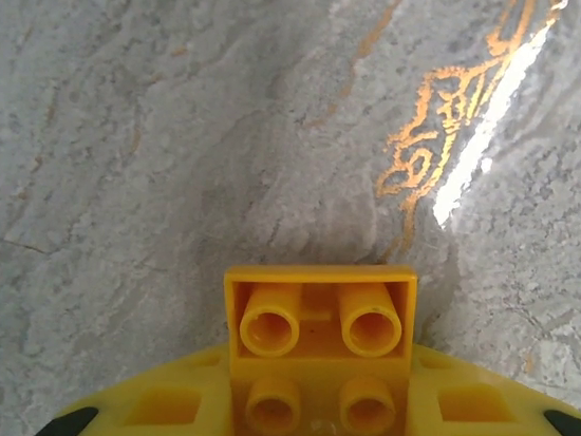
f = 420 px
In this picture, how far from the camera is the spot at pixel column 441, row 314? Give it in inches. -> 3.5 inches
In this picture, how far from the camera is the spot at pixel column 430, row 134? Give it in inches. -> 3.0 inches
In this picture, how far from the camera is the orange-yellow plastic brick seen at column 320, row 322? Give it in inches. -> 2.9 inches
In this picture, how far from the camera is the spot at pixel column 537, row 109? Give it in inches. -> 2.9 inches
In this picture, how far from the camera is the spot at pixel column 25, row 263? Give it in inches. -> 3.6 inches
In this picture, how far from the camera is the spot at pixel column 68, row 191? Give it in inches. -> 3.4 inches
